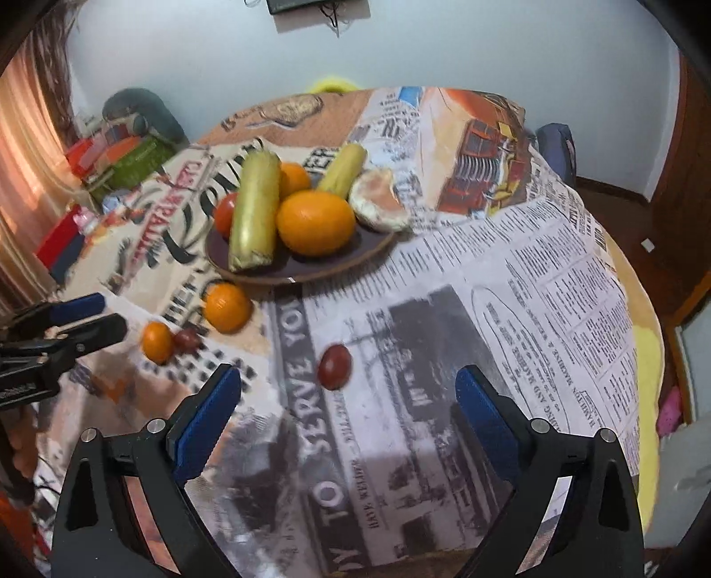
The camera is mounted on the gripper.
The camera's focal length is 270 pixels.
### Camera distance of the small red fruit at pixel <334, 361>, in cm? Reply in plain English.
Relative to the camera, the small red fruit at pixel <334, 361> sits at a depth of 16.3 centimeters.

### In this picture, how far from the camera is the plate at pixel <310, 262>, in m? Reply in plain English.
From the lens, the plate at pixel <310, 262> is about 0.225 meters away.

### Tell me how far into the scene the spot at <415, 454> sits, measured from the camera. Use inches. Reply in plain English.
The camera is separated from the spot at <415, 454> by 5.3 inches.

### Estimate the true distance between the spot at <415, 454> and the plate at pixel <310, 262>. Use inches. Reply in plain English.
Taking depth into account, the spot at <415, 454> and the plate at pixel <310, 262> are 6.4 inches apart.

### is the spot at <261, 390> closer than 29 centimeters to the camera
Yes.

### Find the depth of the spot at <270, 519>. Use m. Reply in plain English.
Along the camera's viewing axis, the spot at <270, 519> is 0.112 meters out.

